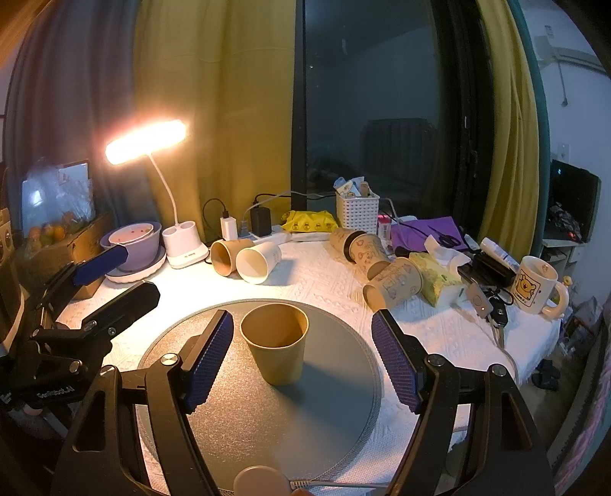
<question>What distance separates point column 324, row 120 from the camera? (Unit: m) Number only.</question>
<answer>0.678</answer>
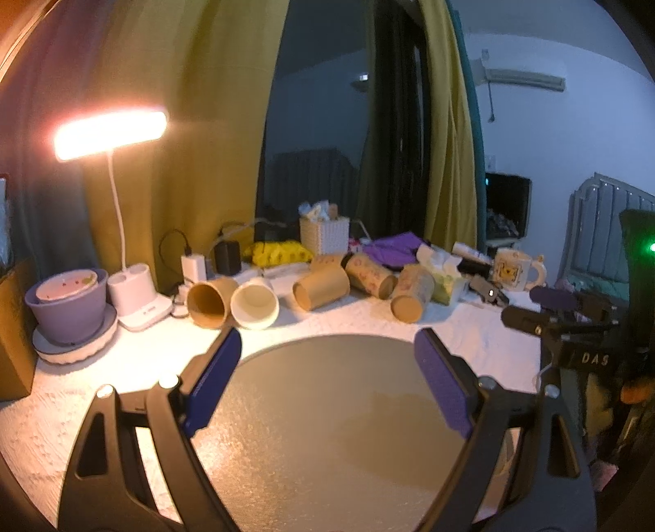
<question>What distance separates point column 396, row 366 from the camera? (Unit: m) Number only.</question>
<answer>0.298</answer>
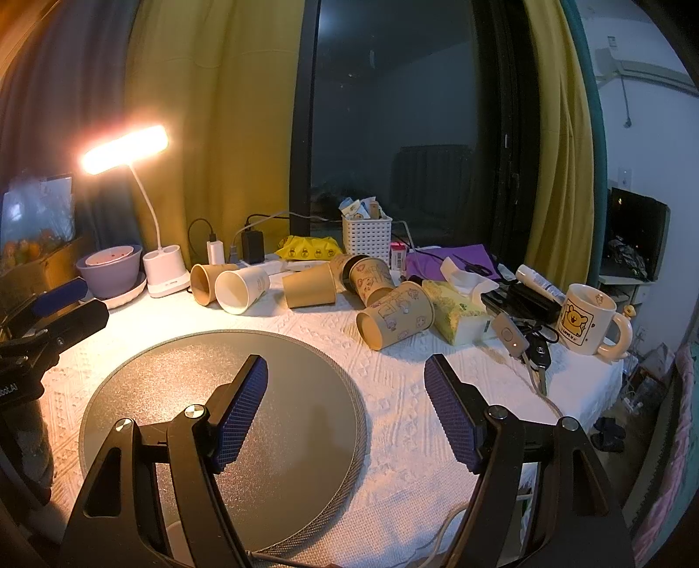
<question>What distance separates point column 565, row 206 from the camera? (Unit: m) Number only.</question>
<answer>0.728</answer>
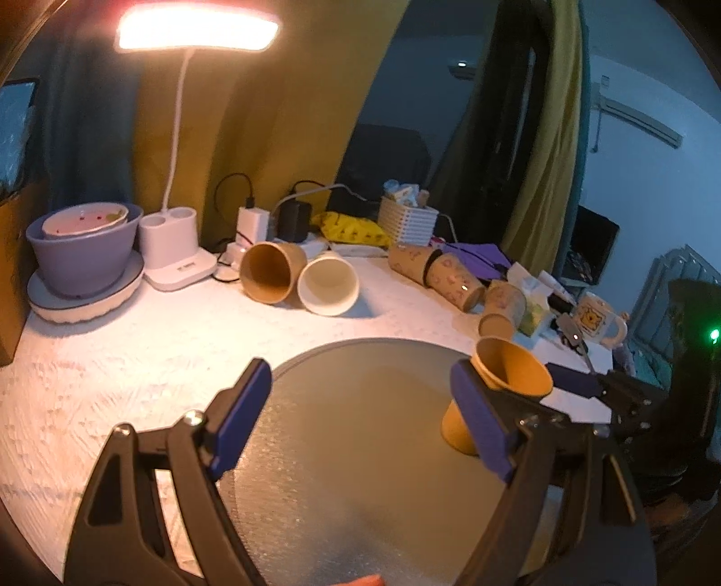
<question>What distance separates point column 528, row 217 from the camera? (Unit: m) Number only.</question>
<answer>1.023</answer>
